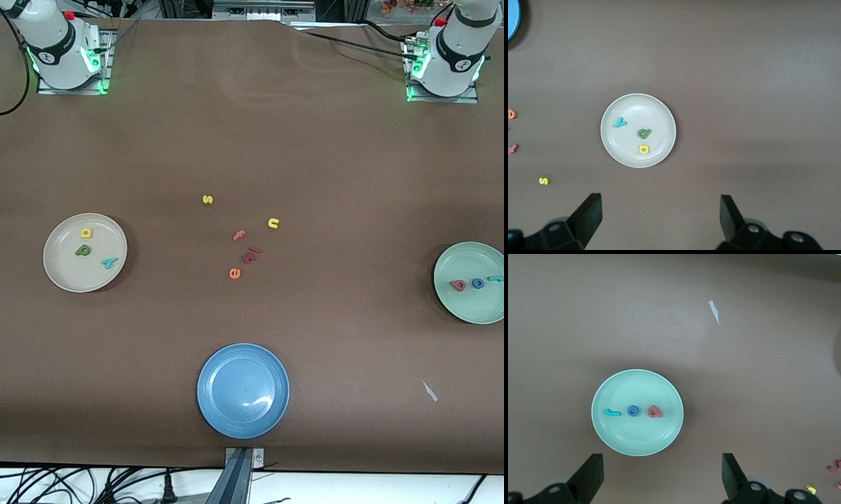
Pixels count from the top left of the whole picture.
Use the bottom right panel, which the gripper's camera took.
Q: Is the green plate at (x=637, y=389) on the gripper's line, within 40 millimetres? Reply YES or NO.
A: NO
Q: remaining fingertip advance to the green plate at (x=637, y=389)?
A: 28.8 centimetres or so.
